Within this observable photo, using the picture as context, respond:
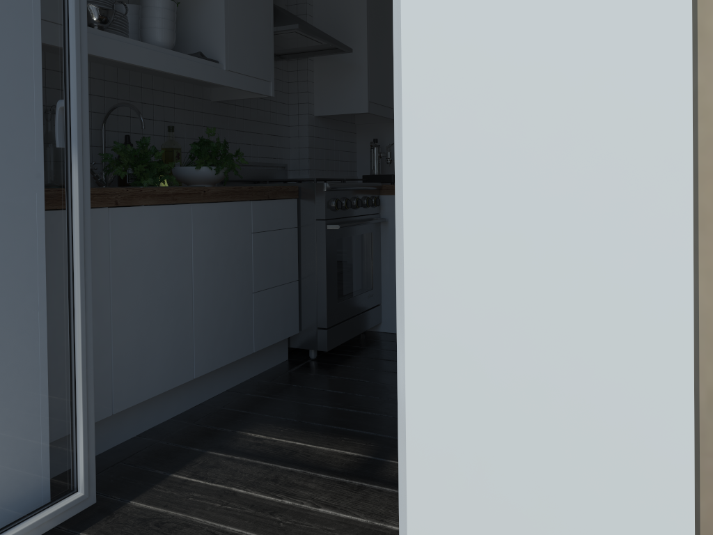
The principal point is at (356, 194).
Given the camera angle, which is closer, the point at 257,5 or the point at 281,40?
the point at 257,5

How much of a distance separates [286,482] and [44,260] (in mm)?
10072

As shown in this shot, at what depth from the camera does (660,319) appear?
0.38 m

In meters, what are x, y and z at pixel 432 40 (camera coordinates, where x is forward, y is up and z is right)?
(0.44, 0.11, 0.05)

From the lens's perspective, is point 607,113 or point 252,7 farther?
point 252,7

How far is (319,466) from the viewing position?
191 centimetres

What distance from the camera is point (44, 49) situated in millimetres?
10397

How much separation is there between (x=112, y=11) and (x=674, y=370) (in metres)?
2.21

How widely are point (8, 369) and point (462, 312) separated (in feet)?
38.4

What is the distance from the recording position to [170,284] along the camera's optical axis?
2233 mm

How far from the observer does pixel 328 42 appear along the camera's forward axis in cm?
337

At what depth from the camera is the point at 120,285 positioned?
6.62ft

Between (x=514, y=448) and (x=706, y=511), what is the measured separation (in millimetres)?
142

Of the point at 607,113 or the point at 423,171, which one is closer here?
the point at 607,113

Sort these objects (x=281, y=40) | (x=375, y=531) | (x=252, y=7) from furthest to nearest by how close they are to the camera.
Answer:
(x=281, y=40)
(x=252, y=7)
(x=375, y=531)

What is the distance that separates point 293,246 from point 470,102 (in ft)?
8.69

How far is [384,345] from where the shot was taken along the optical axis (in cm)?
335

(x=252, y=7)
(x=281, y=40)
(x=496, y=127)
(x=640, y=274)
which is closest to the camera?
(x=640, y=274)

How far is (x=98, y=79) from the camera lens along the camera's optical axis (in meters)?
2.57

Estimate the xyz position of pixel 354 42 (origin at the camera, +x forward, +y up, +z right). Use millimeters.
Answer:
(3855, 952, -15)

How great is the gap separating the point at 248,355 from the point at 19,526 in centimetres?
140

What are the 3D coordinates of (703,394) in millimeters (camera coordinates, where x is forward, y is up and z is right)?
(290, -95, 164)

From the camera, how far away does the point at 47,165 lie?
33.5ft
